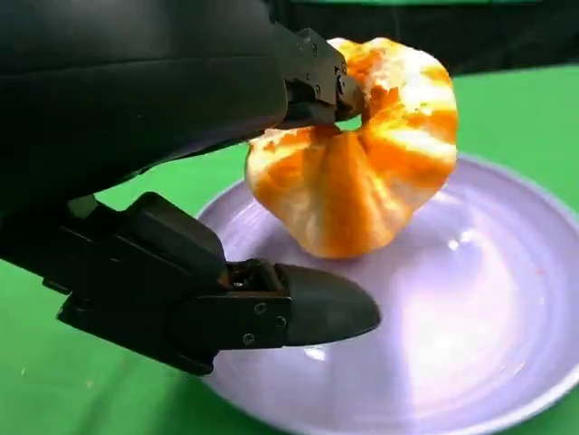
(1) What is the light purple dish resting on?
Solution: The light purple dish is resting on a bright green surface.
(2) Say the depth of the spot located at (362,181).
Solution: 0.147 meters
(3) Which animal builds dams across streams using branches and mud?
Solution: A beaver
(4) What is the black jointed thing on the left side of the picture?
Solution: A robot gripper
(5) what is distance of the spot at (35,256) to the camera
Solution: 0.075 meters
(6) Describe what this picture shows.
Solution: A black robot gripper is by a puffy orange and white item that looks like food, above a pale purple plate on a green surface.
